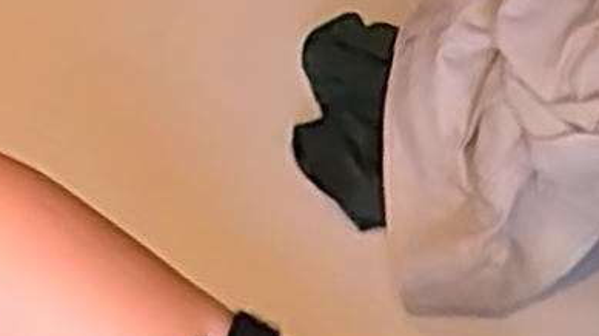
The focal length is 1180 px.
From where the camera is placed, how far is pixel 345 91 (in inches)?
26.39

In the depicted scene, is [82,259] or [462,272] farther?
[462,272]

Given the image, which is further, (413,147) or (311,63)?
(311,63)

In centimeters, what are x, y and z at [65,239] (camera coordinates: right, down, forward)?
(-8.3, 2.5, 42.8)

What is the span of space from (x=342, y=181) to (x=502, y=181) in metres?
0.12

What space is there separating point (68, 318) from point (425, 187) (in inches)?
9.69

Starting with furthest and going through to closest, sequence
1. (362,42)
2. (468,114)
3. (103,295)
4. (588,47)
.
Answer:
(362,42) > (468,114) > (588,47) > (103,295)

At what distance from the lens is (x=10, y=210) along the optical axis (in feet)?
1.38

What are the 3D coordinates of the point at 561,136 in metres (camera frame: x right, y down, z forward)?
(0.118, -0.014, 0.529)

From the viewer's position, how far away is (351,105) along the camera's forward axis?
2.190 feet

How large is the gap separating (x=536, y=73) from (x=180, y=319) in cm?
20.5

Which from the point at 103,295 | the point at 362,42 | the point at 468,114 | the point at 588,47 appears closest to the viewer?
the point at 103,295

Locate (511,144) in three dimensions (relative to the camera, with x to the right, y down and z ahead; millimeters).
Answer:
(101, -11, 557)

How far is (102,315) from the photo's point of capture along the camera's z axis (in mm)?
425

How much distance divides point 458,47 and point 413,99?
0.139ft

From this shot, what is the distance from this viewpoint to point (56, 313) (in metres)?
0.42

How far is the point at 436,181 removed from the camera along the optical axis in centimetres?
60.8

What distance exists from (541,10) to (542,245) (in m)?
0.13

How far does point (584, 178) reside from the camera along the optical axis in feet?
1.81

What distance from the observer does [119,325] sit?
1.398ft

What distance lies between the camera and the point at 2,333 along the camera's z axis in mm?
413

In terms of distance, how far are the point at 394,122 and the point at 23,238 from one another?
0.25 m

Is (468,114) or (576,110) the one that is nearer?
(576,110)
